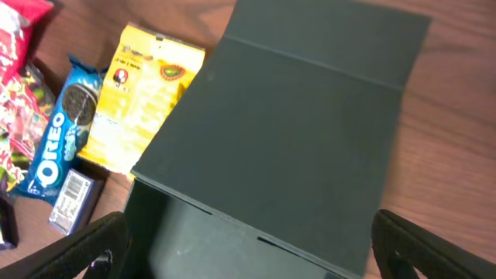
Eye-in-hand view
### If this photo were printed on thin paper and held up to a light, would the red snack packet seen at x=21, y=12 look to the left or right of the yellow foil snack packet seen at x=156, y=65 when seen from the front?
left

### If the small box seen at x=81, y=188 were pushed sideways toward the image's nearest edge, would it go right or left?
left

### If I crop a thin strip at a time from the left side, which of the yellow foil snack packet seen at x=156, y=65 or the red snack packet seen at x=21, y=12 stays in the picture longer?
the yellow foil snack packet

### To get rid of the small box seen at x=81, y=188 with a single half-width crop, which side should I cut away, right or left?
left

